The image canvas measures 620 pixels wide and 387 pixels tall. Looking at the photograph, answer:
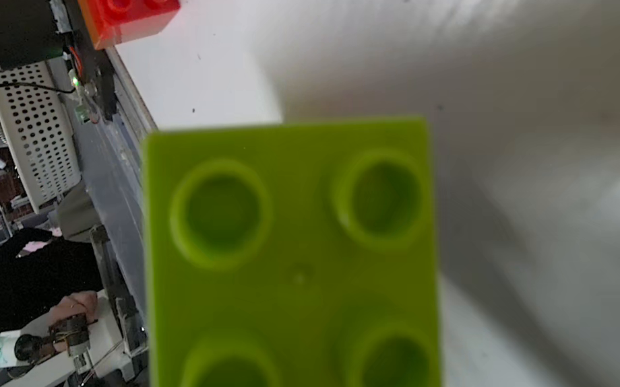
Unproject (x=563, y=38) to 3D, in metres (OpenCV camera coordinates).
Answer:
(0.033, -0.020, 0.062)

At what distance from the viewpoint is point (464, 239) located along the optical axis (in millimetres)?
93

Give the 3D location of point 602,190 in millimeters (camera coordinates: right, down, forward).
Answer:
(40, -1, 69)

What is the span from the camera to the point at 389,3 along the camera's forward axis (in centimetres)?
7.9

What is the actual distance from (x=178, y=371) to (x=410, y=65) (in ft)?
0.200

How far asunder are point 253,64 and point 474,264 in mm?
73

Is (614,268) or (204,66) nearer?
(614,268)

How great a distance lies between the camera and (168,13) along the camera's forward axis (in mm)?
152

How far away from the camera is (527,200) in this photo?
78 mm

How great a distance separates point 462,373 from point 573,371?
1.08 inches

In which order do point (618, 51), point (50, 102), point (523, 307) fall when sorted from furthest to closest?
1. point (50, 102)
2. point (523, 307)
3. point (618, 51)

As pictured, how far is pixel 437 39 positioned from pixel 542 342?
0.053 metres

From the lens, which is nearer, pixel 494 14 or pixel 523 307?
pixel 494 14

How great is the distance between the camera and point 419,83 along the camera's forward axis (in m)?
0.083

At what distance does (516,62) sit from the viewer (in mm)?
68

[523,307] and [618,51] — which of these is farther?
[523,307]

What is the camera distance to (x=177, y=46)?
162 millimetres

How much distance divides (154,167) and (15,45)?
34.5 cm

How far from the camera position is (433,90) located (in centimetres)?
8.2

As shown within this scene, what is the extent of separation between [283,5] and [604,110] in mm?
66

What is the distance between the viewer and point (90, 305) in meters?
0.815

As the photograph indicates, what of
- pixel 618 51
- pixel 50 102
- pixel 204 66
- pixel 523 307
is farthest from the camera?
pixel 50 102

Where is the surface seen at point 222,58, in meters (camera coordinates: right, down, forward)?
(-0.028, -0.040, 0.137)
